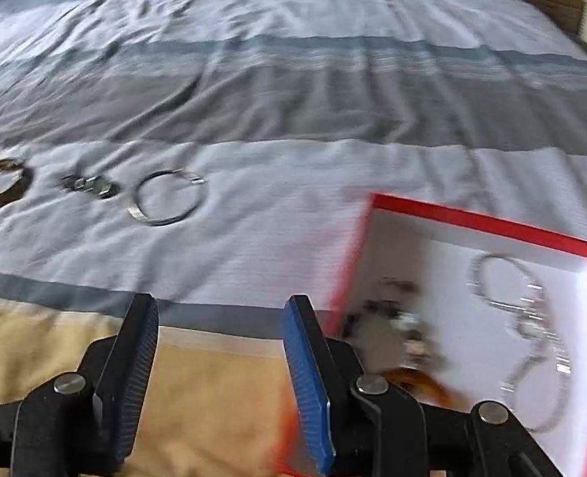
front-most of the spot at pixel 444,158, the spot at pixel 147,82 - The spot at pixel 444,158.
farther from viewpoint the spot at pixel 424,310 vs the spot at pixel 240,135 - The spot at pixel 240,135.
the spot at pixel 220,140 to the spot at pixel 518,374 depth separation - 15.5 centimetres.
camera depth of the spot at pixel 361,181 - 36.3 centimetres.
true distance the spot at pixel 147,82 to the spot at pixel 424,310 - 43.3 centimetres.
